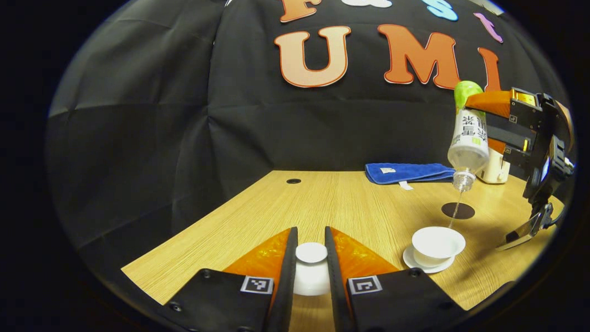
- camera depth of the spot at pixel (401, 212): 37 centimetres
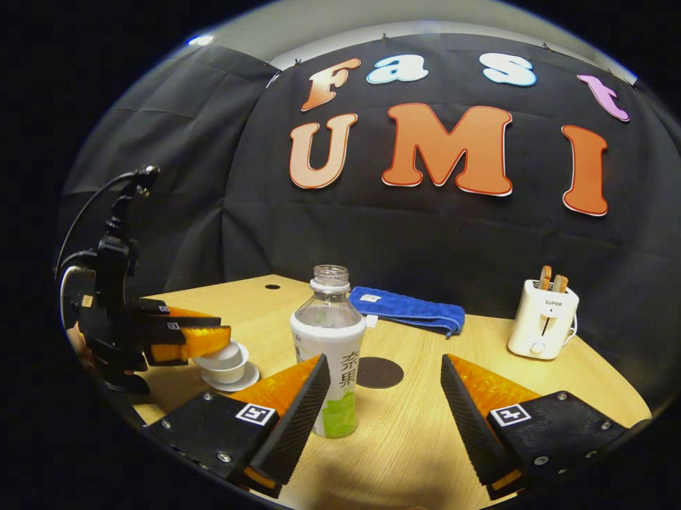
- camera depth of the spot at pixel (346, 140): 62 centimetres
